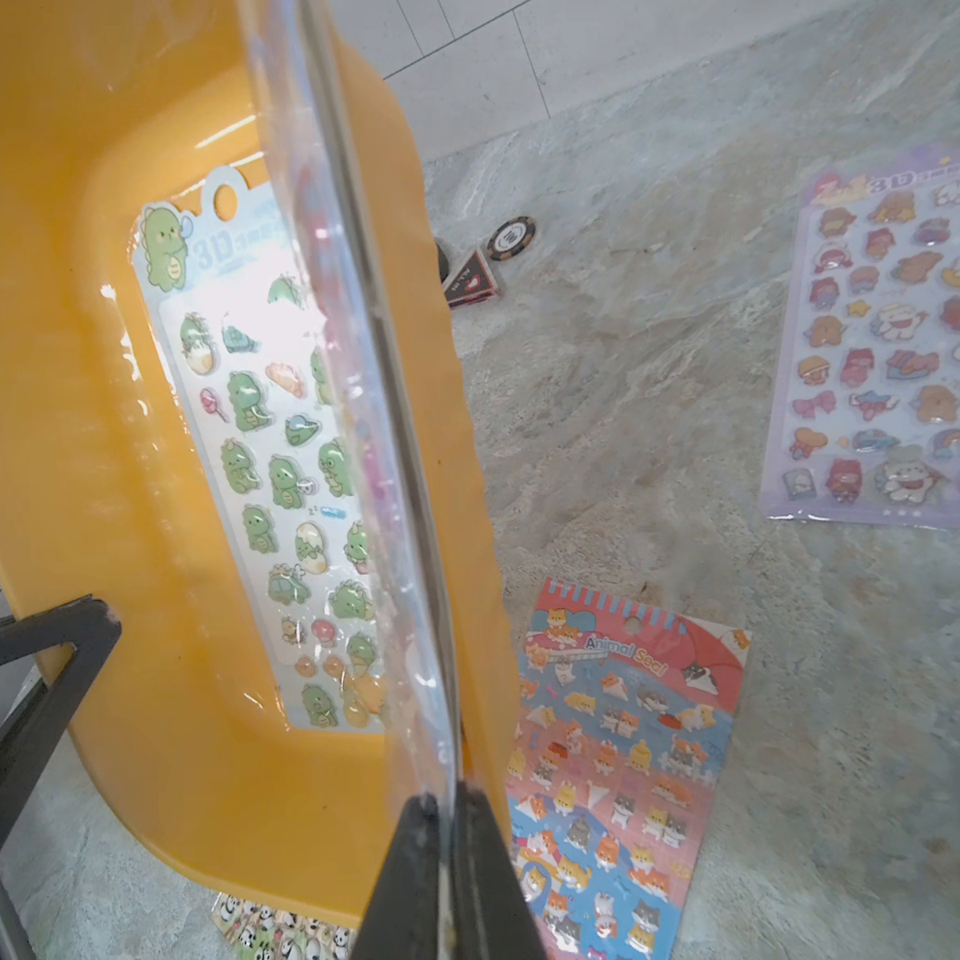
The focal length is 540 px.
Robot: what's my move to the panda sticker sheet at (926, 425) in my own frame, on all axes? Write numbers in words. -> right nineteen centimetres / up two centimetres / forward fifteen centimetres
